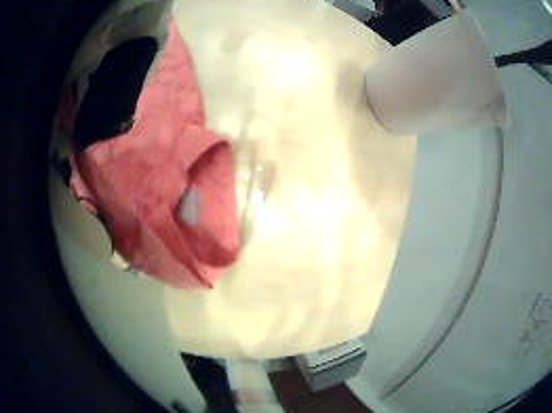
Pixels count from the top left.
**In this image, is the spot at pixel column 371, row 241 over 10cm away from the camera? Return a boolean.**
true

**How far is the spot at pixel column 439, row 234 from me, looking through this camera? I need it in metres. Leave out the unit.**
0.441

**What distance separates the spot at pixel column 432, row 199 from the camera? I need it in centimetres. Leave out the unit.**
46.2

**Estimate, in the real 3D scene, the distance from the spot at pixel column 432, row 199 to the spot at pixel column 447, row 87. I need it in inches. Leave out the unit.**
25.1

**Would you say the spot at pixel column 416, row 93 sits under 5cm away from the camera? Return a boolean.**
false

